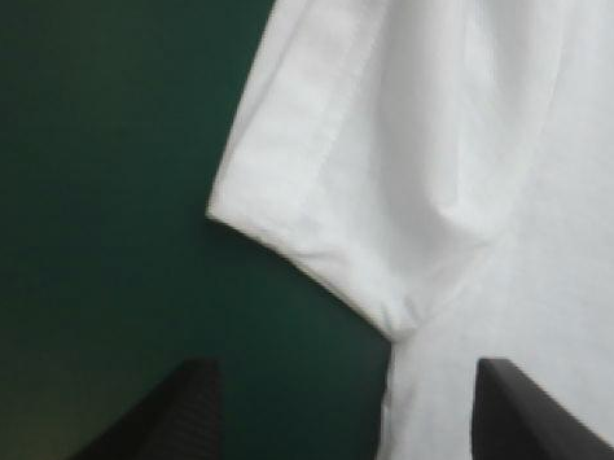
<question>Turning the picture 90 degrees clockwise into portrait, which half would hold the T-shirt at column 503, row 149, the bottom or top?
A. top B. bottom</question>
<answer>B</answer>
<question>If this image were displayed normally, would the part of the T-shirt at column 503, row 149 show up on the left or right half?
A. left B. right</question>
<answer>B</answer>
